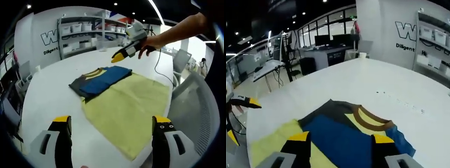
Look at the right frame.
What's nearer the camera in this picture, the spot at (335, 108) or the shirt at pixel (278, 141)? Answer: shirt at pixel (278, 141)
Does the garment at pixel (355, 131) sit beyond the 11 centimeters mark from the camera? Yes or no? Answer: Yes.
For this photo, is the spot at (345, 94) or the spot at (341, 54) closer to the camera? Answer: spot at (345, 94)
